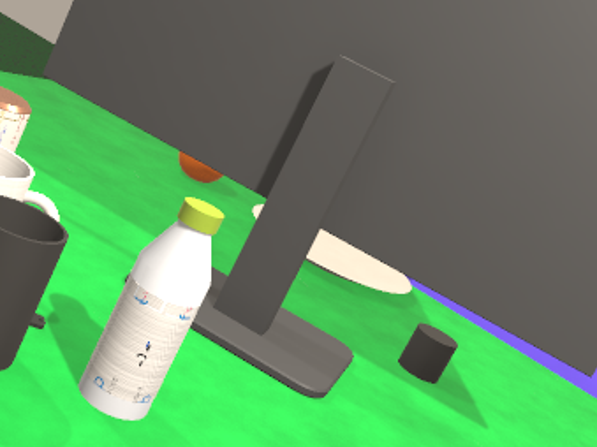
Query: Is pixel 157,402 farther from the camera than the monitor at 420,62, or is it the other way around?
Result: The monitor at 420,62
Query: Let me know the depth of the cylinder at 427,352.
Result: About 42.1 inches
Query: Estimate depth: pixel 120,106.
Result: About 38.2 inches
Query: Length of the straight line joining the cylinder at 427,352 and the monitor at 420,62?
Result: About 13.3 inches
